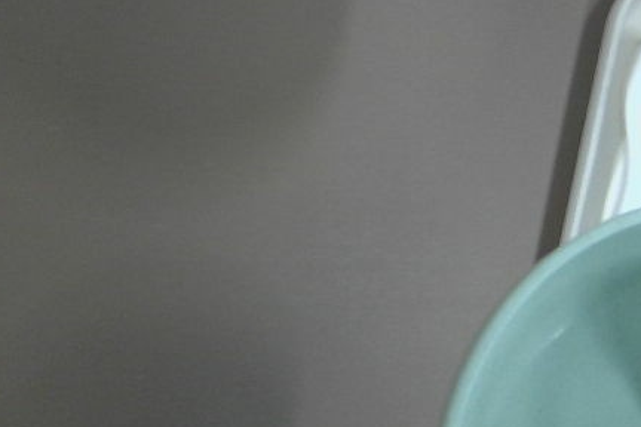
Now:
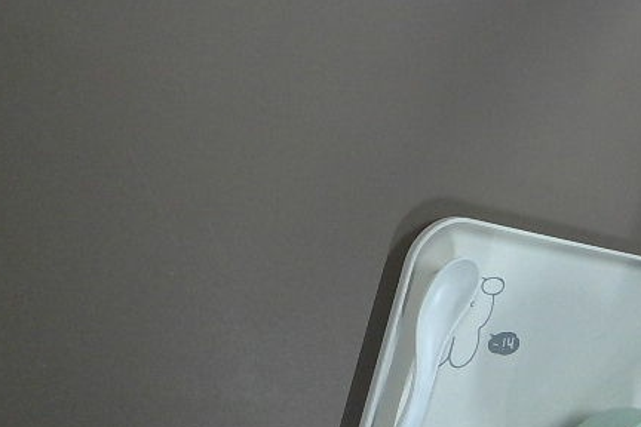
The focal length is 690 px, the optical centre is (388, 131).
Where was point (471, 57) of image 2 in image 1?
out of view
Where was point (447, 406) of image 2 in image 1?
out of view
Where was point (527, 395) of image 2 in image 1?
out of view
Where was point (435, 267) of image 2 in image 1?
out of view
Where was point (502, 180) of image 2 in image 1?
out of view
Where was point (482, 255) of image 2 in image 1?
out of view
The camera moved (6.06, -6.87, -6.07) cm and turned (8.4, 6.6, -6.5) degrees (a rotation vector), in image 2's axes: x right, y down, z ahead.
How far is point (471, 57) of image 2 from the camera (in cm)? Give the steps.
Match in image 1: out of view, so can't triangulate
Estimated depth ≈ 42.3 cm
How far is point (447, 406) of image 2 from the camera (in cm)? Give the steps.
Match in image 1: out of view, so can't triangulate
Estimated depth ≈ 44.9 cm
